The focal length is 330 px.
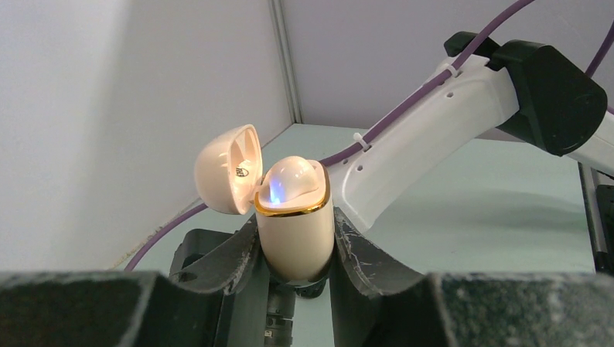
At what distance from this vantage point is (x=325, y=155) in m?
0.83

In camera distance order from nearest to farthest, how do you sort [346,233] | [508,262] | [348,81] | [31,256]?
[346,233] → [508,262] → [31,256] → [348,81]

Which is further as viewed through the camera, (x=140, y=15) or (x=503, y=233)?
(x=140, y=15)

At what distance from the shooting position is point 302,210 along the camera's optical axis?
90 millimetres

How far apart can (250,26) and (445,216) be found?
2.155 feet

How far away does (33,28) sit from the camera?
1.561 ft

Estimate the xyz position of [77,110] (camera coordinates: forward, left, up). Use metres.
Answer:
(0.540, 0.377, 0.103)

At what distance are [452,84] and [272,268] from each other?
0.780ft

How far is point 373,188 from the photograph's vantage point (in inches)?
10.93

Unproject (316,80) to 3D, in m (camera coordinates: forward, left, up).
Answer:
(0.982, -0.028, 0.274)

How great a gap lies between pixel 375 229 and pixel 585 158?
12.50 inches

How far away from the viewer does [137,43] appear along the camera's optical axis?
609 mm

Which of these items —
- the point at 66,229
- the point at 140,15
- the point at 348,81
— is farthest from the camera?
the point at 348,81

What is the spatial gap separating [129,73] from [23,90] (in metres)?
0.17

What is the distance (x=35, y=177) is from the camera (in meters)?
0.50

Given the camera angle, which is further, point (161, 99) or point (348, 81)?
point (348, 81)

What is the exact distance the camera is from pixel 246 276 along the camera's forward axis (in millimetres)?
81

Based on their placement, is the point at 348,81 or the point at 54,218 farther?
the point at 348,81

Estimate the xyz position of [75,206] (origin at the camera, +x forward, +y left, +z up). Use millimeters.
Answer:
(555, 391, -56)

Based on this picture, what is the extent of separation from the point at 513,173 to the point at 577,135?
40.5 centimetres

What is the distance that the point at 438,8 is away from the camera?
733mm

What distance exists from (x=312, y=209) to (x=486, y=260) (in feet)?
1.60

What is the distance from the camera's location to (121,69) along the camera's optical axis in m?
0.59
